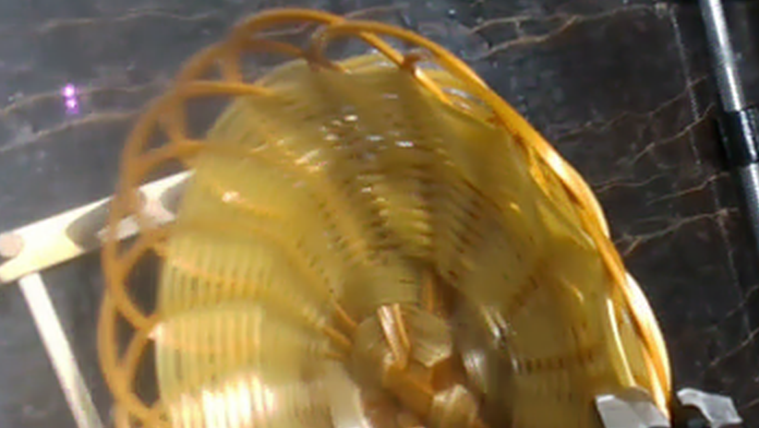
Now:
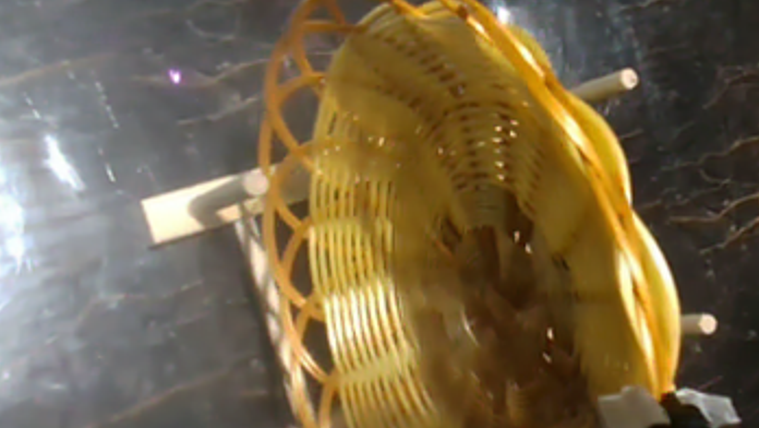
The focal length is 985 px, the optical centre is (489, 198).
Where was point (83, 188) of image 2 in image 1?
out of view
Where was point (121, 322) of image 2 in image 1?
out of view
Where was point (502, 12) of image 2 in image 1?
hidden
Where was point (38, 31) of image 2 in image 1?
out of view
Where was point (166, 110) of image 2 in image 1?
out of view
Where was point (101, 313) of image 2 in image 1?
out of view
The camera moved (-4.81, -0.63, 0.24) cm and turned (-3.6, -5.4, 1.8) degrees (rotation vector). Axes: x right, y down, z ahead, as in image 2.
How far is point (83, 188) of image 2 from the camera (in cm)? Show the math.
Same point in image 1: out of view, so can't triangulate
Estimated depth ≈ 42.1 cm
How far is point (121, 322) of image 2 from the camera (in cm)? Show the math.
Same point in image 1: out of view, so can't triangulate
Estimated depth ≈ 42.1 cm
